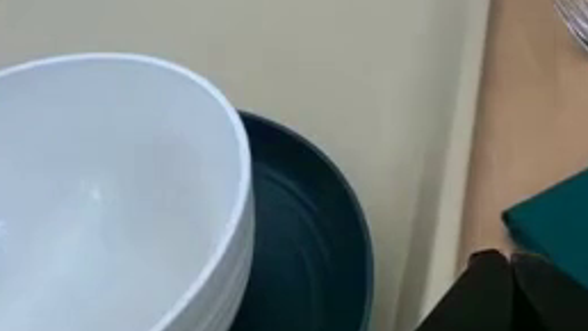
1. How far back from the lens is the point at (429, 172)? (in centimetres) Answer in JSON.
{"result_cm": 32}
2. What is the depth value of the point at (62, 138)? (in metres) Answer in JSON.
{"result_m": 0.29}
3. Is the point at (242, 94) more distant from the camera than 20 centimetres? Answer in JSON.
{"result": true}
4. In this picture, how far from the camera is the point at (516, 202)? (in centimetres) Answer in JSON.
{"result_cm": 30}
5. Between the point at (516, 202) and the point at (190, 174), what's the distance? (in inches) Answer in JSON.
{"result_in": 5}
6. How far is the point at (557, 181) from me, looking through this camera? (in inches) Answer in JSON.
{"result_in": 12}
